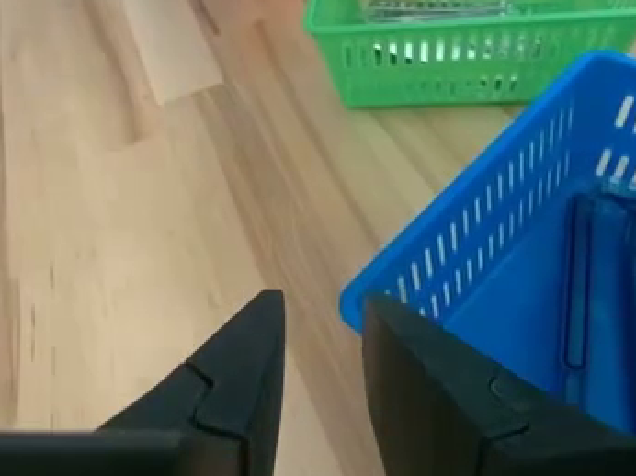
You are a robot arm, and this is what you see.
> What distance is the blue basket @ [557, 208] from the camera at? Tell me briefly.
The camera is 247 mm from the blue basket @ [557, 208].
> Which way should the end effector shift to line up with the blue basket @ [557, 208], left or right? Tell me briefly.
Right.
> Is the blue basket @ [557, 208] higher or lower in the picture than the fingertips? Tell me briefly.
The blue basket @ [557, 208] is higher in the picture.
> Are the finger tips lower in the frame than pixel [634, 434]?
No.
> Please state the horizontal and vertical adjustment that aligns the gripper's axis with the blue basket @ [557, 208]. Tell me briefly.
Go 105 mm to the right and 30 mm down.
